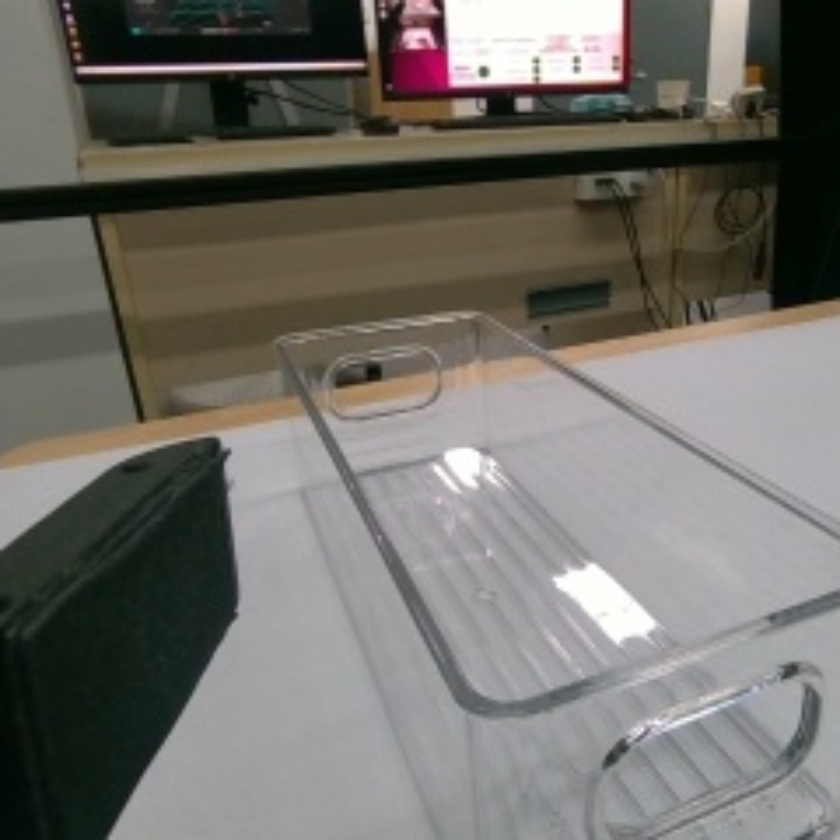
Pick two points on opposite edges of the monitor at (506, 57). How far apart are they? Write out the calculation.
Physical size: about 62.7 cm
Endpoints: (379, 57), (628, 57)
Size in pixels = 628 - 379 = 249 px
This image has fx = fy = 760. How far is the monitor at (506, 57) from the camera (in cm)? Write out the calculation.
Depth = focal length * physical size / size in pixels = 760 * 62.7 / 249 = 191.4 cm
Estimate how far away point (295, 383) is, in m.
0.285
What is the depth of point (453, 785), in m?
0.155
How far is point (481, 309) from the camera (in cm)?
166.3
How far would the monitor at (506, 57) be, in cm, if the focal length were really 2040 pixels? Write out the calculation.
Depth = focal length * physical size / size in pixels = 2040 * 62.7 / 249 = 513.7 cm
